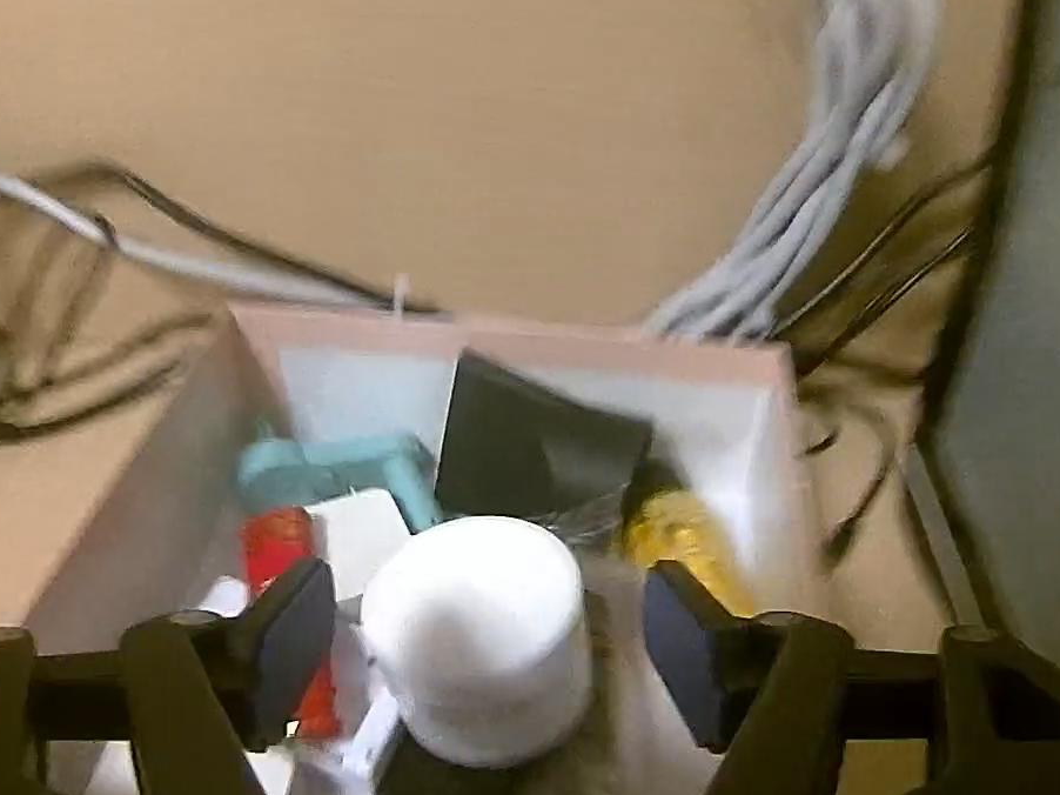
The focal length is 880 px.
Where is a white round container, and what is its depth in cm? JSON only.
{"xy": [474, 630], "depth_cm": 19.4}
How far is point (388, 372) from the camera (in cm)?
31.3
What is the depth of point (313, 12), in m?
0.317
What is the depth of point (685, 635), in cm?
10.8
